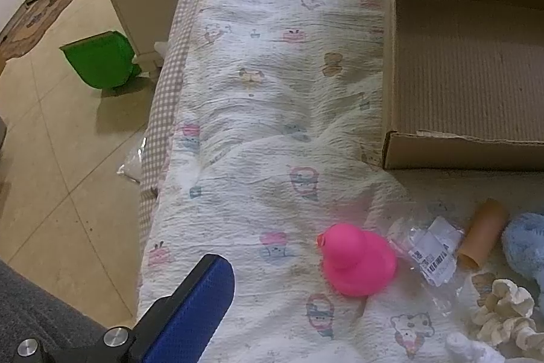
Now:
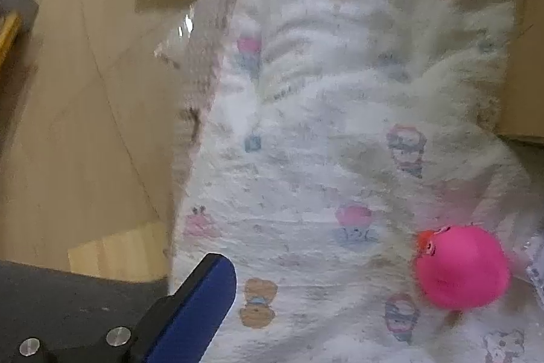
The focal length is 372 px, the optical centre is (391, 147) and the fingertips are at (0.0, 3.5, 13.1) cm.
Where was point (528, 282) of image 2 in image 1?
[413, 263]
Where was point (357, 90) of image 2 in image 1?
[267, 148]
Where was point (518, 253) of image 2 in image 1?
[403, 244]
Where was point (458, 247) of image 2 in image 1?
[343, 237]
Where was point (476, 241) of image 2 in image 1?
[358, 233]
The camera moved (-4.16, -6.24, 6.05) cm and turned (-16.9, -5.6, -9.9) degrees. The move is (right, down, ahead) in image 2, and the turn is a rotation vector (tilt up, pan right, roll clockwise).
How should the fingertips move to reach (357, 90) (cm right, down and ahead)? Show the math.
Match in image 1: (267, 148)
Lens distortion: small
Corrected for the turn = (267, 148) rotated by (16.9, 5.6, 9.9) degrees = (312, 18)
Shift in y = 18 − 90 = -72 px
Pixels from centre = 18 − 147 = -129 px
Depth = (focal length × move down − pixels from centre × move ahead) / shift = (372 × (-6.24) − (-129) × 6.05) / (-72) = (-2321.28 − (-780.45)) / (-72) = -1540.83 / (-72) = 21.4 cm
Right of the camera = (x − centre x) × depth / focal length = (357 − 391) × 21.4 / 372 = -2.0 cm
Down from the camera = (y − centre y) × depth / focal length = (90 − 147) × 21.4 / 372 = -3.3 cm
Offset = (right, down, depth) − fingertips = (-2.0, -3.3, 21.4) − (0.0, 3.5, 13.1) = (-2.0, -6.8, 8.3) cm
Between the fingers? no
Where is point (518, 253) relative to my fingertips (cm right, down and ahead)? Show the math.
Match in image 1: (403, 244)
Lens distortion: noticeable, but triangulation still works here
Corrected for the turn = (403, 244) rotated by (16.9, 5.6, 9.9) degrees = (432, 137)
Shift in y = 137 − 253 = -116 px
Pixels from centre = 137 − 147 = -10 px
Depth = (focal length × move down − pixels from centre × move ahead) / shift = (372 × (-6.24) − (-10) × 6.05) / (-116) = (-2321.28 − (-60.5)) / (-116) = -2260.78 / (-116) = 19.5 cm
Right of the camera ≈ 7.1 cm
Down from the camera ≈ 5.9 cm
Offset = (right, down, depth) − fingertips = (7.1, 5.9, 19.5) − (0.0, 3.5, 13.1) = (7.1, 2.4, 6.4) cm
Between the fingers? no
